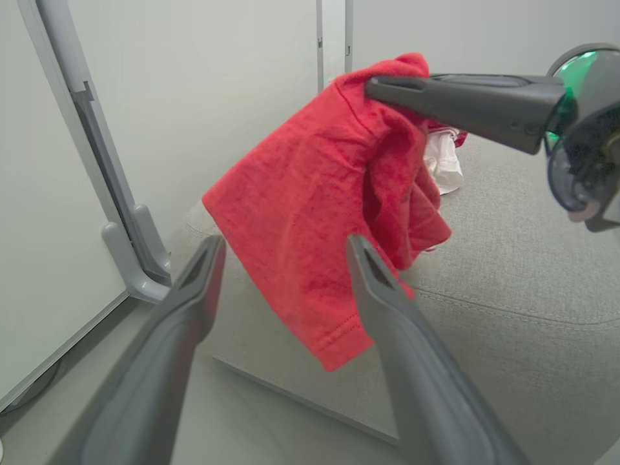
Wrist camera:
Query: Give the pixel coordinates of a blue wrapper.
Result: No blue wrapper in this image
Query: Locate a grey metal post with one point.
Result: (x=95, y=161)
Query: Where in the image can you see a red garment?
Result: (x=307, y=212)
